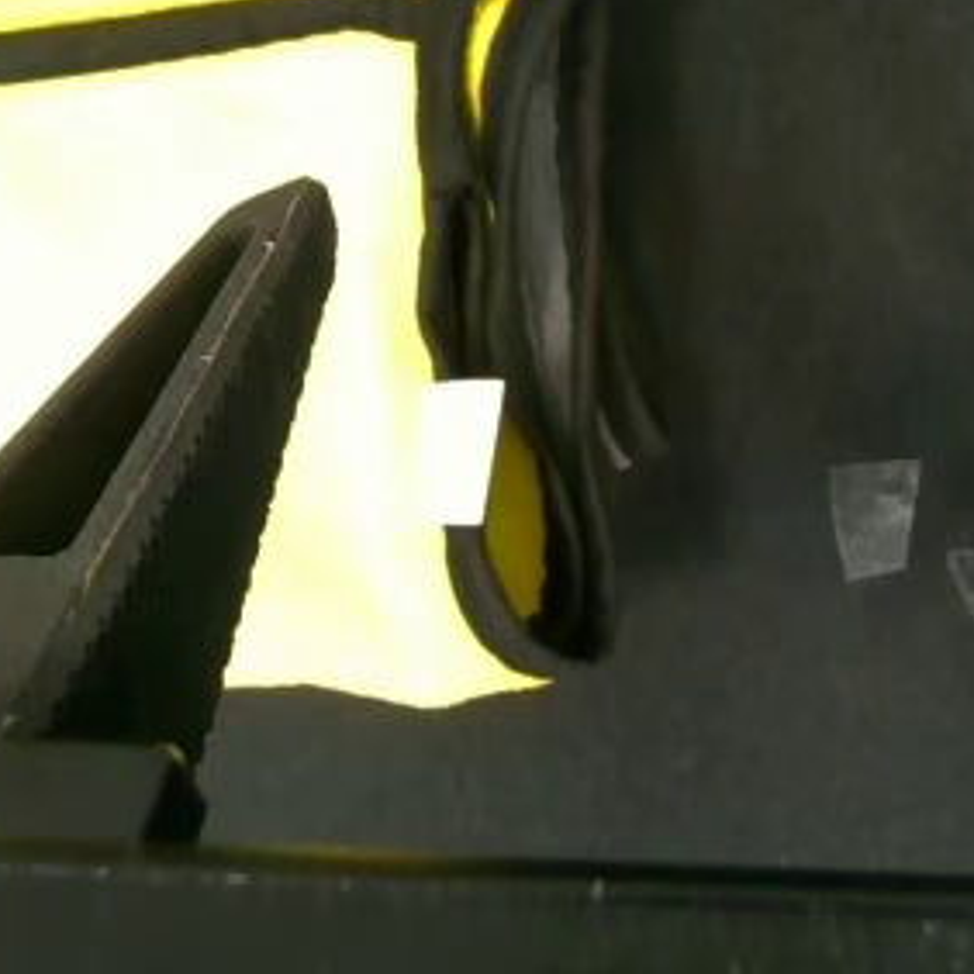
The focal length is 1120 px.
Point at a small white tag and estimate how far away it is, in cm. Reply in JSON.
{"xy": [457, 416], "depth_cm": 18.2}
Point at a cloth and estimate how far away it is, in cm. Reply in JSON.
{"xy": [167, 56], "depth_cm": 20.5}
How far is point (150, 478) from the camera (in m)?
0.082
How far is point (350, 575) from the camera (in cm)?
20.0
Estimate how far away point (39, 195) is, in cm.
21.0
